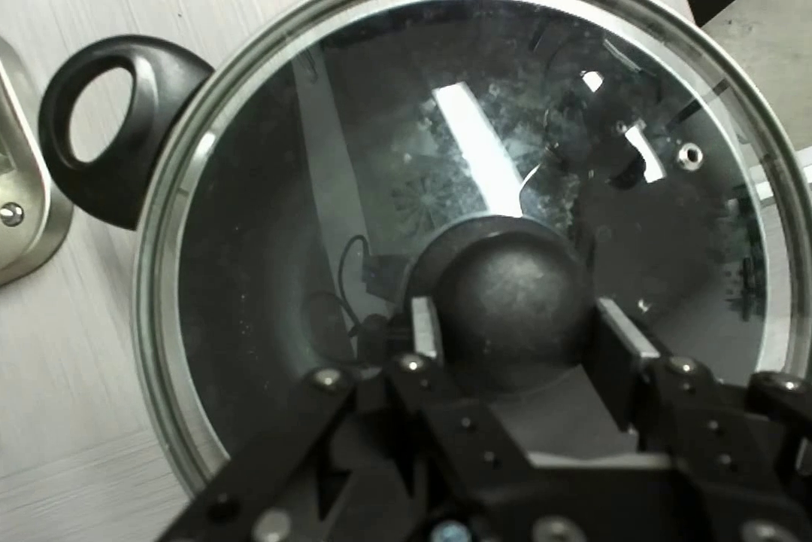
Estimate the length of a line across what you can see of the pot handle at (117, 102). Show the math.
Physical span ≈ 7.8 cm
Endpoints: (70, 199), (150, 36)
Apparent span = √((150 - 70)² + (199 - 36)²) = 182 px
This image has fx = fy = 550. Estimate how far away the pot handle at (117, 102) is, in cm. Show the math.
Distance from the camera = focal length · physical span / apparent span = 550 · 7.8 / 182 = 23.6 cm
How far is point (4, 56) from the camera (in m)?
0.333
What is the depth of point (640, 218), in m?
0.216
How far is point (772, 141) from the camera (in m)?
0.217
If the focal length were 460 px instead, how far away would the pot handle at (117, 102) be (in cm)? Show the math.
Distance from the camera = focal length · physical span / apparent span = 460 · 7.8 / 182 = 19.7 cm
